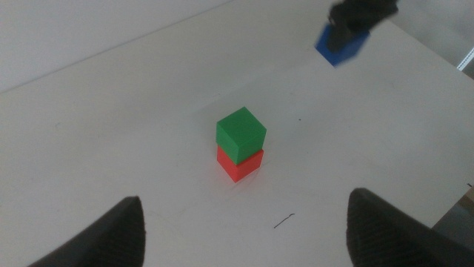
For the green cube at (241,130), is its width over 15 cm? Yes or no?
No.

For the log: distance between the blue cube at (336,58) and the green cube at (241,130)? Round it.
Around 17 cm.

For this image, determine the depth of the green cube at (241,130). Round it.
Around 45 cm.

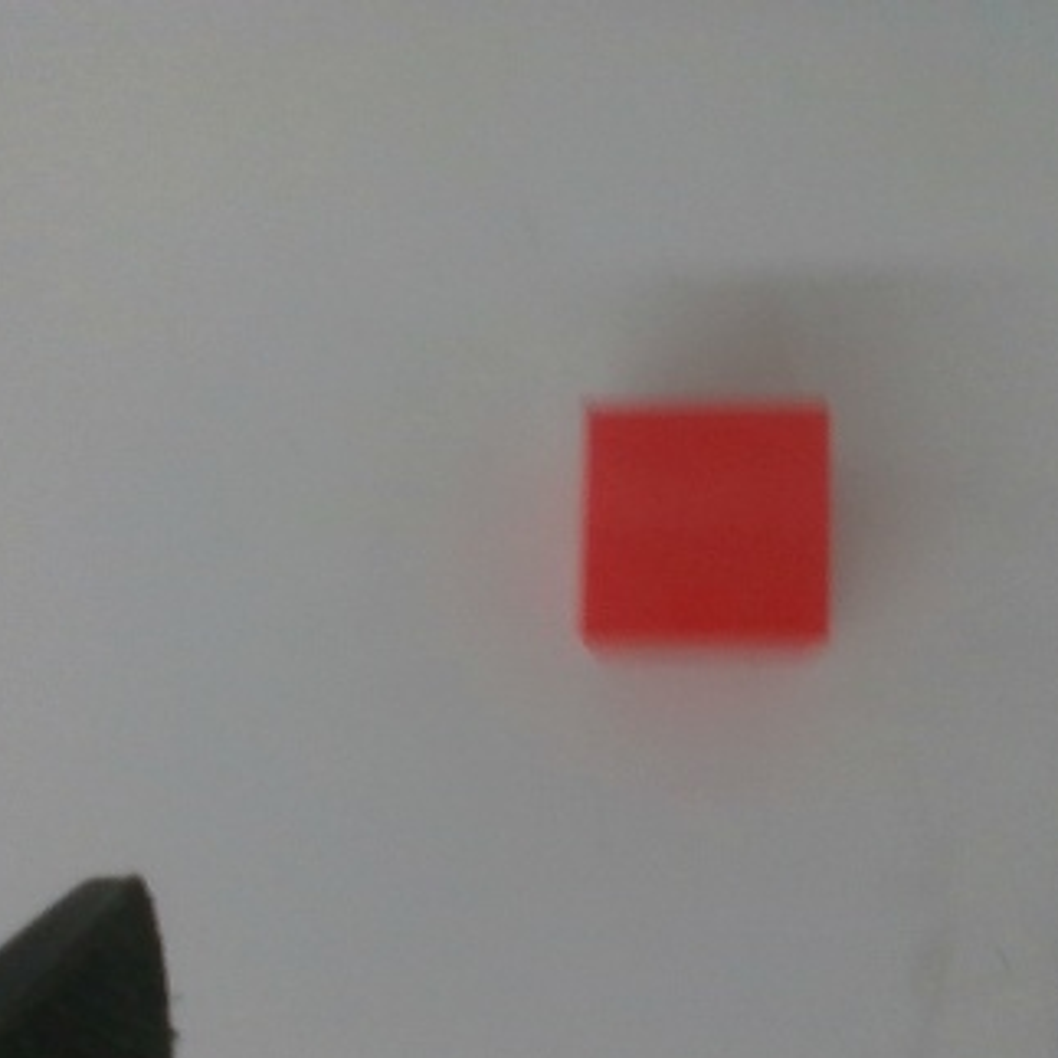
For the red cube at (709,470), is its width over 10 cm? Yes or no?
No.

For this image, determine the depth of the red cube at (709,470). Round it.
Around 29 cm.

